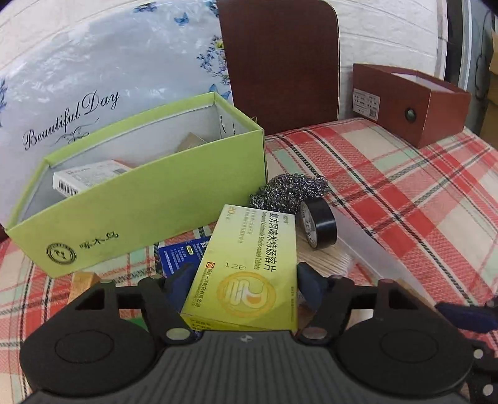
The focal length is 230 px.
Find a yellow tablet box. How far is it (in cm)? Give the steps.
Location: (249, 266)
Edge pixels: (199, 267), (296, 268)
Apparent span = sqrt((296 - 199)**2 + (268 - 267)**2) = 97 px
Actual span ~ 5.8 cm
Distance = focal length * actual span / apparent span = 230 * 5.8 / 97 = 13.8 cm
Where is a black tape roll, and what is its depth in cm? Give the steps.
Location: (317, 224)
Edge pixels: (306, 198), (328, 246)
Apparent span = sqrt((328 - 306)**2 + (246 - 198)**2) = 53 px
Actual span ~ 4.7 cm
Distance = focal length * actual span / apparent span = 230 * 4.7 / 53 = 20.4 cm
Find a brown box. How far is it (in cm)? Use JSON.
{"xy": [410, 102], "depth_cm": 27.6}
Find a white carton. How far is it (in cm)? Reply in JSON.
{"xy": [87, 180], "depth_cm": 20.8}
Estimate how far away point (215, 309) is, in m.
0.116
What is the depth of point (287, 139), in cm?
34.4
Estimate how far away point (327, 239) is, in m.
0.188
